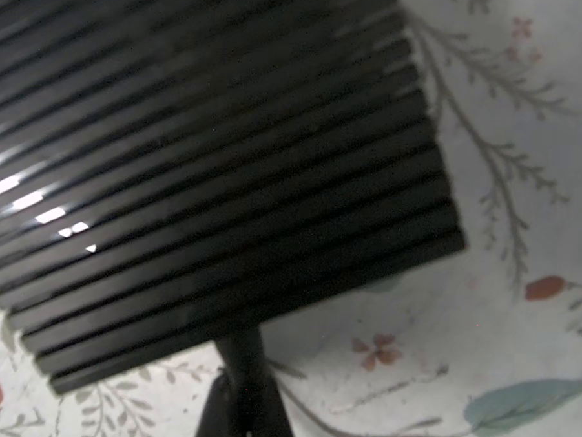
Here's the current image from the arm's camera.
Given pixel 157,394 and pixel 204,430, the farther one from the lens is pixel 157,394.
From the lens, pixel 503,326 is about 107 mm away.
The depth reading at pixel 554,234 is 96 mm.
